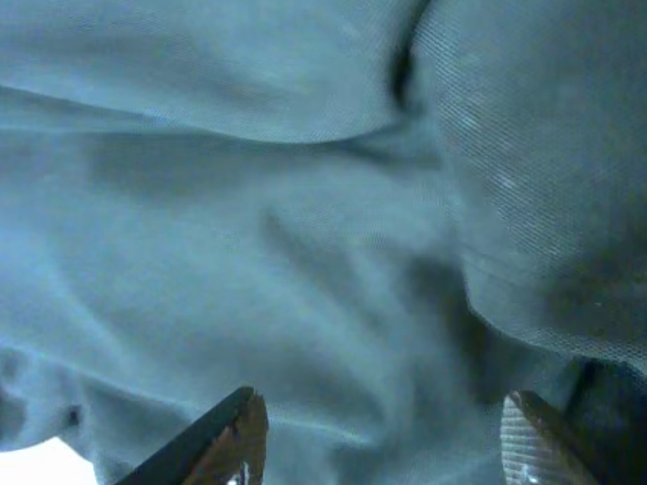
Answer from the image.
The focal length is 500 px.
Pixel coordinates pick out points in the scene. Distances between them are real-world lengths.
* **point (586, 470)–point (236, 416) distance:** 52 mm.
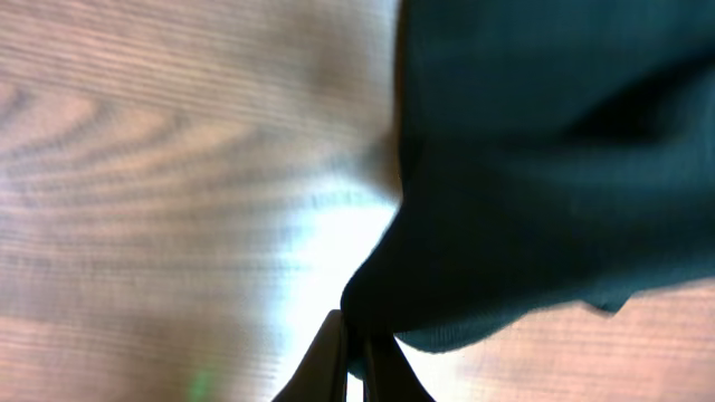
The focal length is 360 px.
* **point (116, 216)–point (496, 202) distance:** 174 mm.
